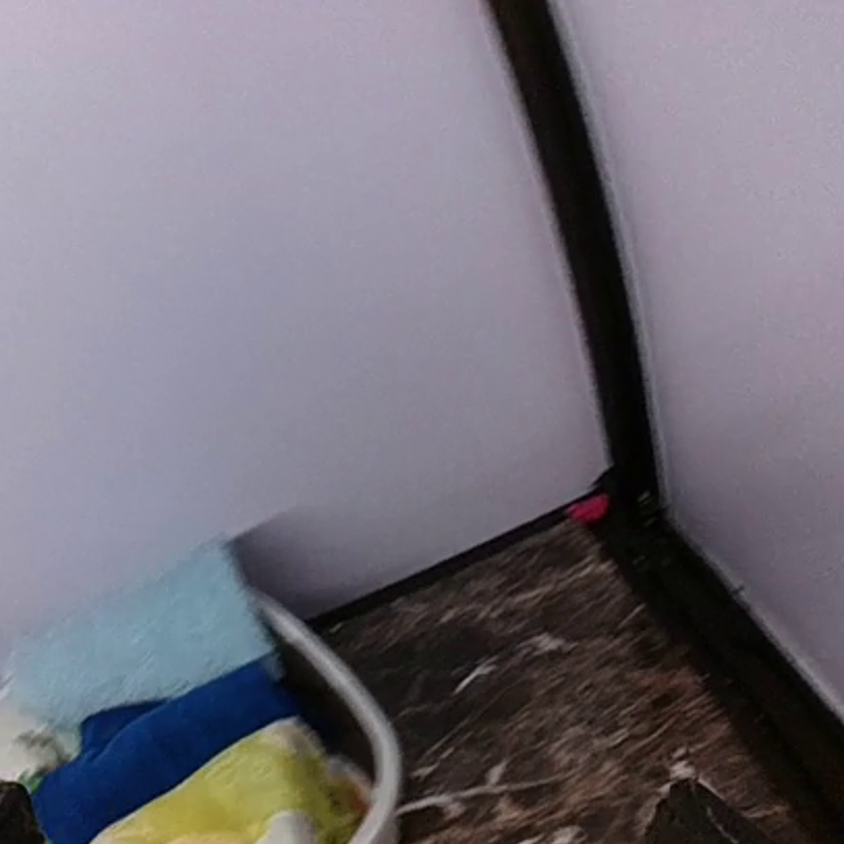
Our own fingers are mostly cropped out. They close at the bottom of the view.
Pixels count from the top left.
Moving straight along its axis, the tool tip reaches the level of the cloth at 162,637 after 242 mm.
To line up with the cloth at 162,637, the gripper must shift left.
